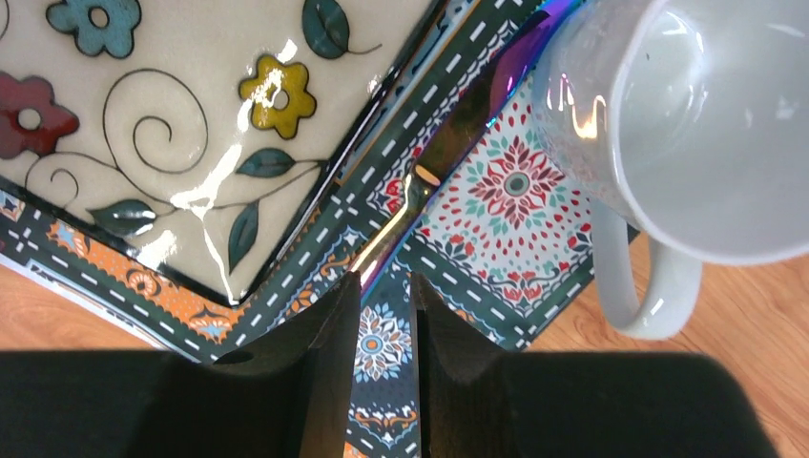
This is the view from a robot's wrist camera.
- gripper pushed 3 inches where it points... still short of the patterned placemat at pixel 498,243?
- no
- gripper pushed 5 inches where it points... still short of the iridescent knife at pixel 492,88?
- no
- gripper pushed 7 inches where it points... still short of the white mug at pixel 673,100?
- no
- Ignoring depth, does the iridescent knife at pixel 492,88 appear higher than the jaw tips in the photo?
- Yes.
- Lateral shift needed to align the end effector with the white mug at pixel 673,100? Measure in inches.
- Something like 5.0 inches to the right.
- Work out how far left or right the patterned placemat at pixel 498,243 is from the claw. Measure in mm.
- About 55 millimeters to the right, I think.
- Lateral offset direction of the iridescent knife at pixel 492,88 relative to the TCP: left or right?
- My answer: right.
